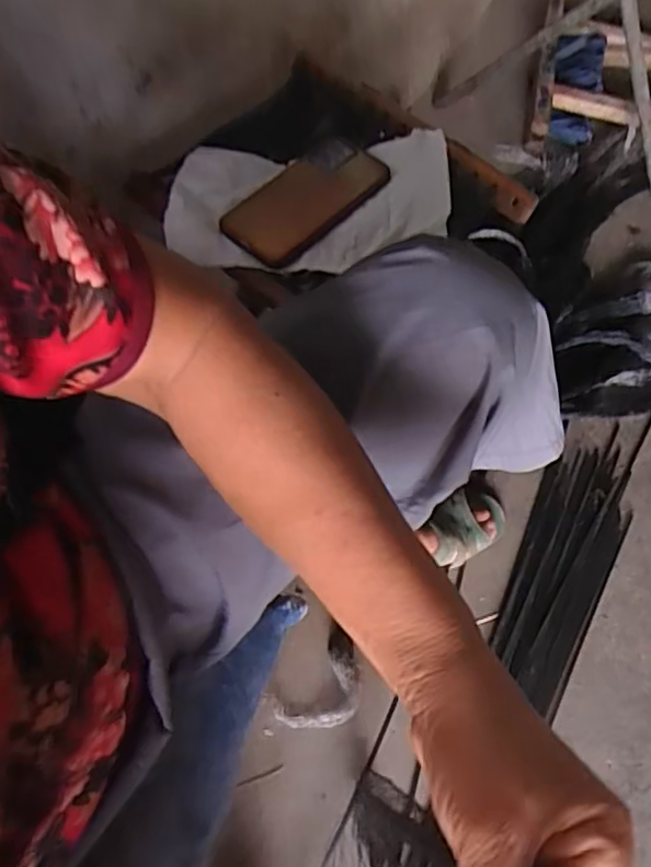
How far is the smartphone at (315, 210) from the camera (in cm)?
62.0
